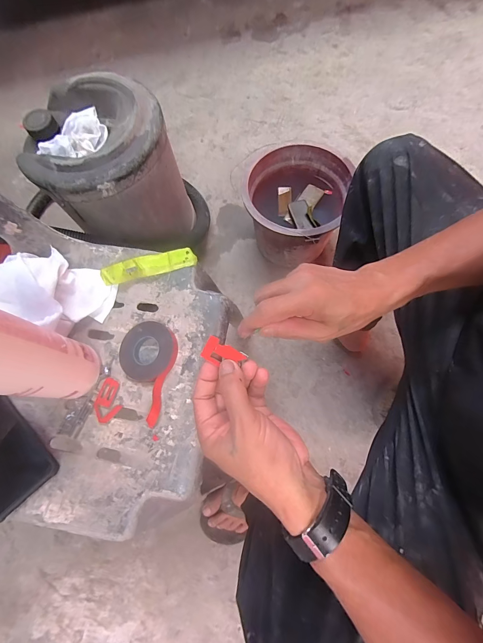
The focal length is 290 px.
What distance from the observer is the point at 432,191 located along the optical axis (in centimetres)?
39.5

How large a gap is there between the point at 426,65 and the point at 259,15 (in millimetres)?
677

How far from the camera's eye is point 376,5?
1137mm

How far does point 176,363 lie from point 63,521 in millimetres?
218

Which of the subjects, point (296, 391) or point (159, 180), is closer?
point (159, 180)

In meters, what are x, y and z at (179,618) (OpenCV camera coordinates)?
(-0.133, 0.632, 0.619)

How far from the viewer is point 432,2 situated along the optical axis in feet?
3.736

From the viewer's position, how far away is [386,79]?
3.454ft

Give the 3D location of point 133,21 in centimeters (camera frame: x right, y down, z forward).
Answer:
(-44.6, -123.4, 119.8)

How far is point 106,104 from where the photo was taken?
1.930ft

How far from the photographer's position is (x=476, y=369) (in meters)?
0.298

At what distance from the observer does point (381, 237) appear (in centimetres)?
43.8

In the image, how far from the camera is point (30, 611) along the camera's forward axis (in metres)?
0.627

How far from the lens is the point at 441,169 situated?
0.406m

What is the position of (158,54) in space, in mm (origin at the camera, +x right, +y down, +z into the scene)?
(-332, -1069, 1164)

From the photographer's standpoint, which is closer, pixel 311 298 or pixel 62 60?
pixel 311 298

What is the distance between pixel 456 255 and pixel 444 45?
1.354m

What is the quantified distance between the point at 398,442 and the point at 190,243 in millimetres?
689

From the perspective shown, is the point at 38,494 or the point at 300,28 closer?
the point at 38,494

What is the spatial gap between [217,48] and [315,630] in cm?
160.3

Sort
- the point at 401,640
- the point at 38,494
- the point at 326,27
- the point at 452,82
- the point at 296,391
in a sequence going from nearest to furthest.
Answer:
the point at 401,640
the point at 38,494
the point at 296,391
the point at 452,82
the point at 326,27

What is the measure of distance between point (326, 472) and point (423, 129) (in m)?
1.117

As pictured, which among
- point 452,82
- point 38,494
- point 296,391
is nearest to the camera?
point 38,494
